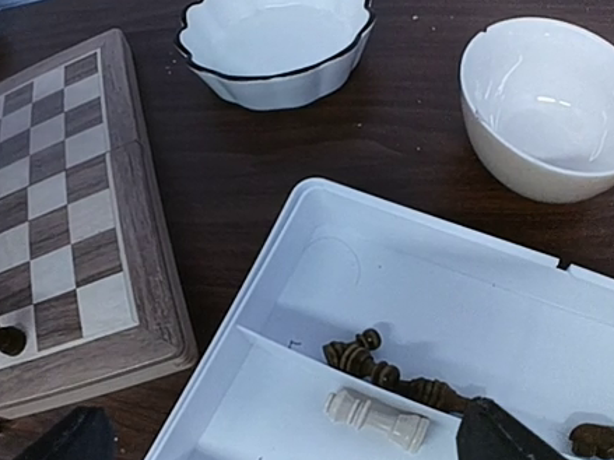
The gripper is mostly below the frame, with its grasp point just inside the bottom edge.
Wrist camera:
The horizontal offset in the image from the tool tip to the plain white bowl at [558, 104] is 17.6 centimetres right.
The arm's lateral step to align the jaws with the scalloped bowl at [274, 25] is 0.5 centimetres left.
Counting only the direction the gripper points, the plain white bowl at [558, 104] is ahead of the jaw tips by 19.9 centimetres.
Aligning the fingers with the plain white bowl at [558, 104], as seen in the wrist camera, takes a vertical move of 2.8 centimetres up.
From the end effector fingertips to the tray at [286, 273] it is 15.3 centimetres.
